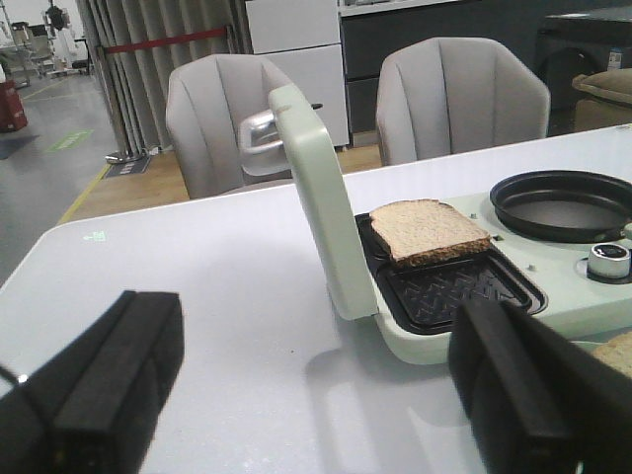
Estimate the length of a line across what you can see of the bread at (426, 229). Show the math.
Physical size ~ 10.5 cm
Edges: (378, 239), (471, 221)
Size in the image = sqrt((471 - 378)**2 + (239 - 221)**2) = 95 px
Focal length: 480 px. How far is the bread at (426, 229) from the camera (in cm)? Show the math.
Depth = focal length * physical size / size in the image = 480 * 10.5 / 95 = 53.1 cm
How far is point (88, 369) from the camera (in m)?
0.08
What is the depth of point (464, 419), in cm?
39.2
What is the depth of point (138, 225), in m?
0.83
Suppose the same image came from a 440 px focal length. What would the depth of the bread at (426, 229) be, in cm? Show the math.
Depth = focal length * physical size / size in the image = 440 * 10.5 / 95 = 48.6 cm
